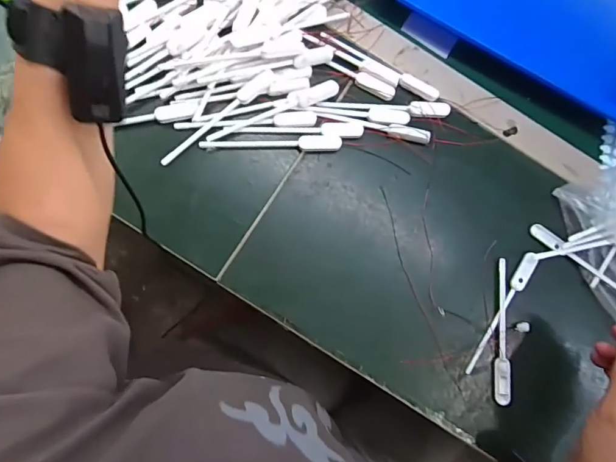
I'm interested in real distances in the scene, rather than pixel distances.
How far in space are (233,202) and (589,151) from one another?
41.9 centimetres

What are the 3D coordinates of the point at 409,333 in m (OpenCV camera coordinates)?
(0.103, 0.104, 0.447)

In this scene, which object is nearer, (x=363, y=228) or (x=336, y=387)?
(x=363, y=228)

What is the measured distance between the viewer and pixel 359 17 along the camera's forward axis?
490 mm

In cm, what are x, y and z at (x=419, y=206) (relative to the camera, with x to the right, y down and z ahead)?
(11.9, -2.6, 47.1)

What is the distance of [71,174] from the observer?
1.060 ft

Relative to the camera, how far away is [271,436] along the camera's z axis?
312 mm

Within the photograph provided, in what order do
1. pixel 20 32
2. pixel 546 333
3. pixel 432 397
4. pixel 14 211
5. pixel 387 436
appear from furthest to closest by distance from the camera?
1. pixel 387 436
2. pixel 546 333
3. pixel 432 397
4. pixel 14 211
5. pixel 20 32

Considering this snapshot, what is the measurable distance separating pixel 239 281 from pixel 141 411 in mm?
202

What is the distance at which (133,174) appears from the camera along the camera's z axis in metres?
0.440

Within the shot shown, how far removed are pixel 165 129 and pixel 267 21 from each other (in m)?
0.155

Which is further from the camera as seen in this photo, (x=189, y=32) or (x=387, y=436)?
(x=387, y=436)

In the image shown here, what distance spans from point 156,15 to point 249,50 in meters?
0.107

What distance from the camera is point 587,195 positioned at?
468 millimetres

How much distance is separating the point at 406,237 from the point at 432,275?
47mm

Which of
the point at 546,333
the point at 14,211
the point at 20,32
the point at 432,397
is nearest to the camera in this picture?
the point at 20,32

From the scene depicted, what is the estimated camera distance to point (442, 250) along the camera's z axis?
46.5 cm

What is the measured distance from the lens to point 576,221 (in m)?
0.475

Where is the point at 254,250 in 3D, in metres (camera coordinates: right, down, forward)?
(-0.054, 0.020, 0.445)

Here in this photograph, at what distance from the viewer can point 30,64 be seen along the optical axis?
11.18 inches

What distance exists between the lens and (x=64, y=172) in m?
0.320

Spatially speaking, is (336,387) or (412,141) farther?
(336,387)

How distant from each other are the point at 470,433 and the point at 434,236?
0.646 ft
